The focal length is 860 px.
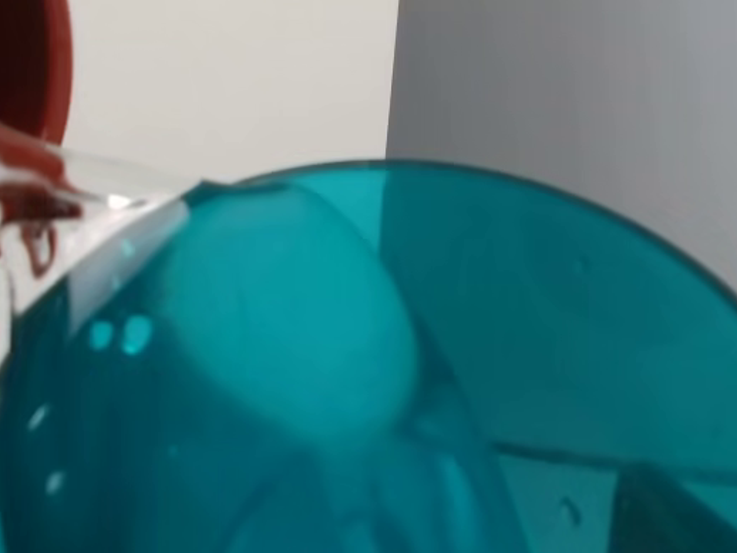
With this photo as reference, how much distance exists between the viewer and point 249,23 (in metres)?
0.261

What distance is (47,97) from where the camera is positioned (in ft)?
0.384

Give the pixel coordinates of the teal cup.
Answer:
[335,391]

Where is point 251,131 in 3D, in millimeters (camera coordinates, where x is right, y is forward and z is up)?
(-36, 268, 45)

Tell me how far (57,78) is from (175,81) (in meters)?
0.133

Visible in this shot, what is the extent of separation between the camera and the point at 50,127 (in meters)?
0.117

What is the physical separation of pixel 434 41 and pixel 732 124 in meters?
0.170

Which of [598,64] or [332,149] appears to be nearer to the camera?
[332,149]

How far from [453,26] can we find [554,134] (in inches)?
3.54

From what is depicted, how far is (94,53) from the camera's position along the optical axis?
8.91 inches

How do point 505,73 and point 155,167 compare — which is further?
point 505,73

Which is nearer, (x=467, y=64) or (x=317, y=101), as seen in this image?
(x=317, y=101)

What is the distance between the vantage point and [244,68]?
26.2 cm

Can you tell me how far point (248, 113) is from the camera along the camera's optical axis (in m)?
0.266

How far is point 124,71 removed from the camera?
0.769 ft

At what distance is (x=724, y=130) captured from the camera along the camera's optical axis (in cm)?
38.6

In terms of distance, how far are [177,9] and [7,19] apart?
0.124 m

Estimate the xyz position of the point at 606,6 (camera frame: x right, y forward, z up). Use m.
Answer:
(0.116, 0.425, 0.132)
